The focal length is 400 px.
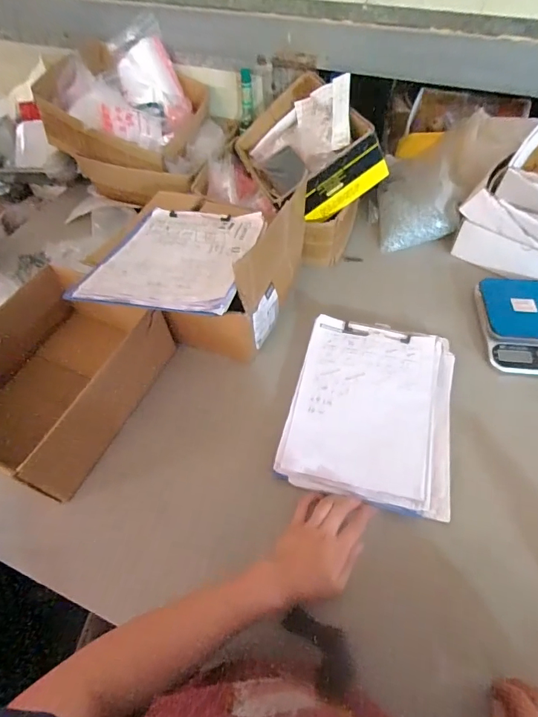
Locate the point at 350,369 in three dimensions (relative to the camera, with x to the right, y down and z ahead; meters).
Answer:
(0.139, 0.018, 0.682)

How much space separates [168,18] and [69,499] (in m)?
1.000

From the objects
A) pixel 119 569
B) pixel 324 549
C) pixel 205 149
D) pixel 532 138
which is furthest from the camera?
pixel 205 149

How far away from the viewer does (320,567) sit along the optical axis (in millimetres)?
487

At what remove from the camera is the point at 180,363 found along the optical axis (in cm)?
72.4

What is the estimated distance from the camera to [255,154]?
2.913 feet

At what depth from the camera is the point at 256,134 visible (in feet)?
3.005

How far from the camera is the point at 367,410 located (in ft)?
2.086

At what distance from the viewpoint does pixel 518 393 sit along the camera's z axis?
2.166ft

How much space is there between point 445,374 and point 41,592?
27.65 inches

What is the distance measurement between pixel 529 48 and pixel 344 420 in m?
0.714

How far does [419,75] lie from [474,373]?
1.943 feet

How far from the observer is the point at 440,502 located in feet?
1.821

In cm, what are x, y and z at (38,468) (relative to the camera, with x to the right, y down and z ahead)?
(-30.6, 14.6, 53.0)

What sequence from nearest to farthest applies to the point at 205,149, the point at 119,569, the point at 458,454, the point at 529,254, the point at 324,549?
the point at 324,549 < the point at 119,569 < the point at 458,454 < the point at 529,254 < the point at 205,149

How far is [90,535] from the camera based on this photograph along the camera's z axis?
1.889 feet

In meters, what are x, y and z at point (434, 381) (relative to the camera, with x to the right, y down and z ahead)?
(0.272, 0.037, 0.656)

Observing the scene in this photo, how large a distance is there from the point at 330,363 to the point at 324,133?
474mm

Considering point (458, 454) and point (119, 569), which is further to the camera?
point (458, 454)

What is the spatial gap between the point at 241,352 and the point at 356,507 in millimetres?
319

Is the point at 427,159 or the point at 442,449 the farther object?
the point at 427,159

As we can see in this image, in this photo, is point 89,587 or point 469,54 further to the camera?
point 469,54

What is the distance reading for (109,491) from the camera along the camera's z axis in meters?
0.607
